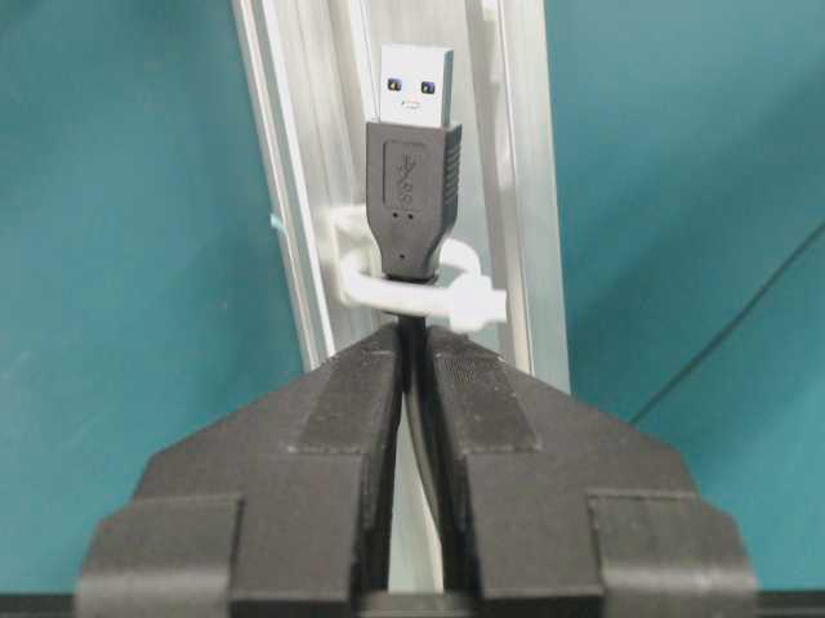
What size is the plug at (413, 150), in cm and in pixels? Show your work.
Actual span ≈ 4.1 cm
Edge pixels: (413, 45), (413, 280)
Span in the image = 280 − 45 = 235 px
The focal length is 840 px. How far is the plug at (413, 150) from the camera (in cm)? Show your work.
Depth = focal length × actual span ÷ span in the image = 840 × 4.1 ÷ 235 = 14.7 cm
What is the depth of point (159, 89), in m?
0.17
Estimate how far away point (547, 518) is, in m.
0.07
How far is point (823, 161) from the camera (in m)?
0.25
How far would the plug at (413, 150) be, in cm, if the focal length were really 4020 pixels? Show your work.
Depth = focal length × actual span ÷ span in the image = 4020 × 4.1 ÷ 235 = 70.1 cm
